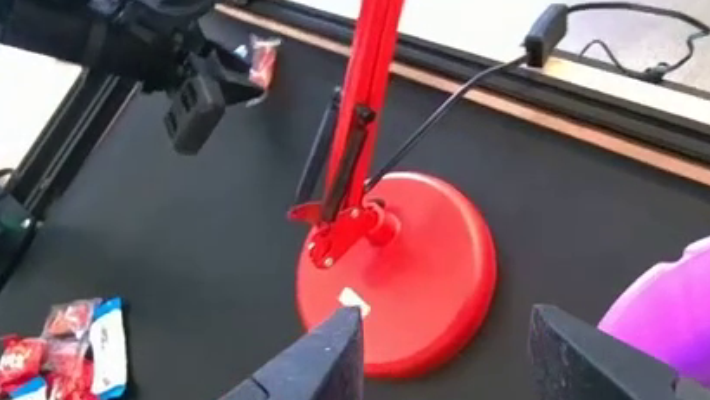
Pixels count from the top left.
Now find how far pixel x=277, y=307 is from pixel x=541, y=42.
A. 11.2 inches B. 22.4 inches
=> A
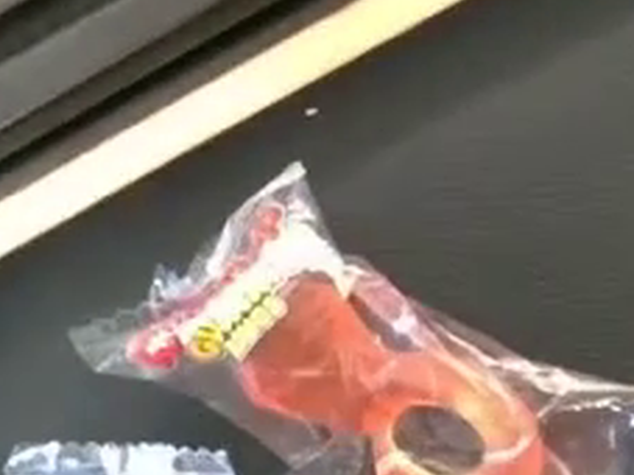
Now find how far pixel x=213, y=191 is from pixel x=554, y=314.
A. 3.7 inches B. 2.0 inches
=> B
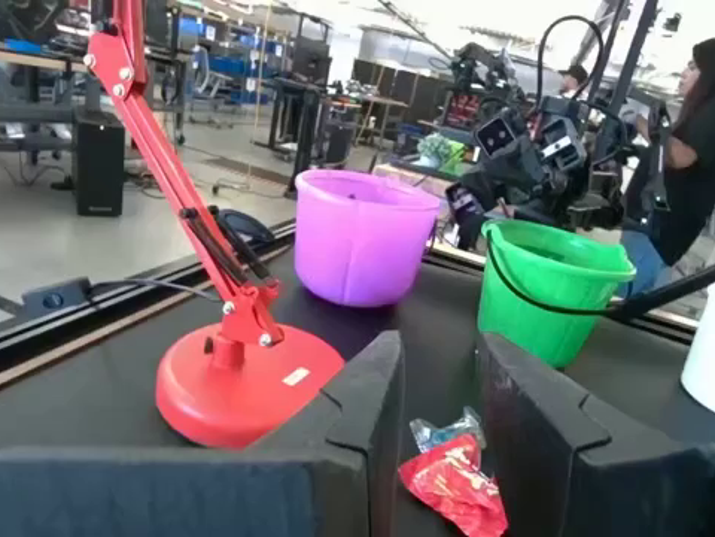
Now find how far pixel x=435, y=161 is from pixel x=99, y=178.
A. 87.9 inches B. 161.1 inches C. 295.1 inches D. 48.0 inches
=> A
